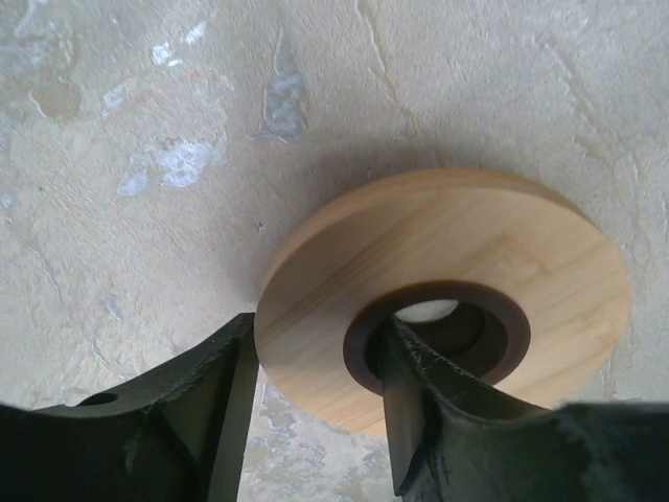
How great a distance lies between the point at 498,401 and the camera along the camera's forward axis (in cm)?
7.1

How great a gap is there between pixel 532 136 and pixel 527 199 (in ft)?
0.10

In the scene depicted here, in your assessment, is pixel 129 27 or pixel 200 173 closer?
pixel 129 27

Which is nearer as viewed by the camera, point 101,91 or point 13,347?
point 101,91

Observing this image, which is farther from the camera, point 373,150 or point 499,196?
point 373,150

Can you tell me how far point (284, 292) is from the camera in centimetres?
11.7

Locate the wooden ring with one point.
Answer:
[470,235]

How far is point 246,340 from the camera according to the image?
12.0 cm

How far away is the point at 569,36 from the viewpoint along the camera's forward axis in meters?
0.10

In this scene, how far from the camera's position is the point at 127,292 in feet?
0.51

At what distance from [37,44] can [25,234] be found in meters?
0.07

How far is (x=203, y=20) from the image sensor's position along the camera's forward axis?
0.329ft

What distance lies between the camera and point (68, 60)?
0.11m

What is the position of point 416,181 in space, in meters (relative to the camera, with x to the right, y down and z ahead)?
(0.019, -0.018, 0.103)

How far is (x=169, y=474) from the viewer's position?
6.7 cm

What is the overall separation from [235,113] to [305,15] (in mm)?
32

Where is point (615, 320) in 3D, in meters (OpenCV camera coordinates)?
(0.085, 0.020, 0.124)

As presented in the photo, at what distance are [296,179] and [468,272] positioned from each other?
0.192 feet
